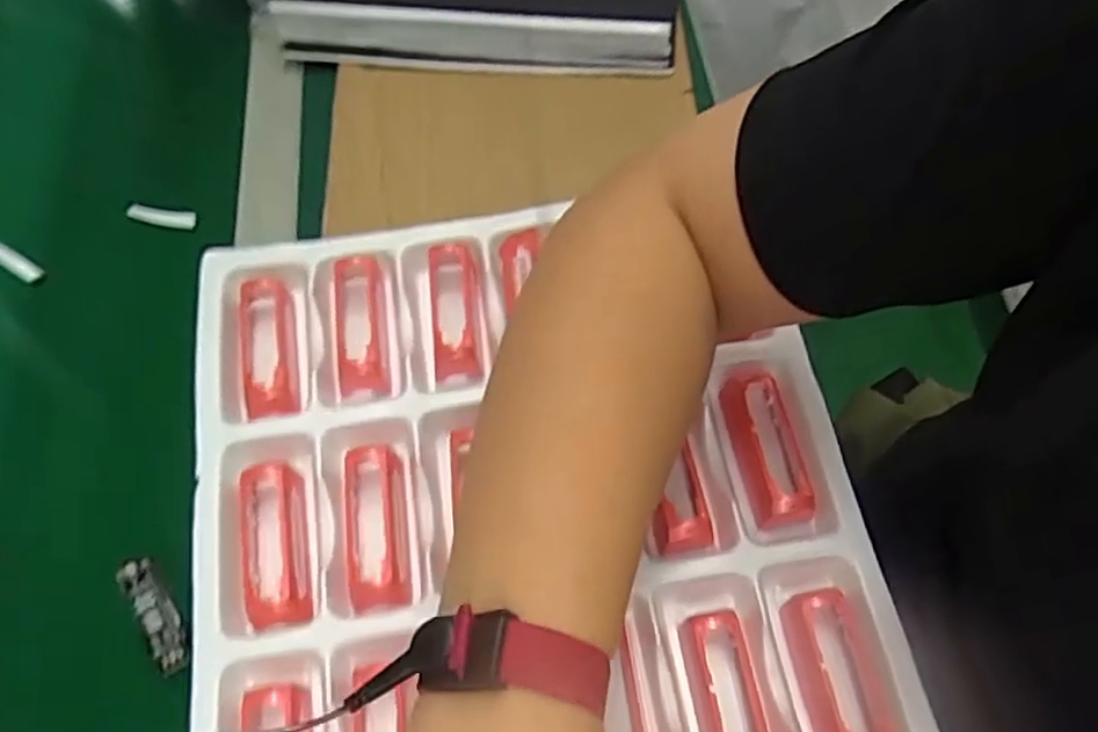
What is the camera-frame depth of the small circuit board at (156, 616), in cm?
41.5
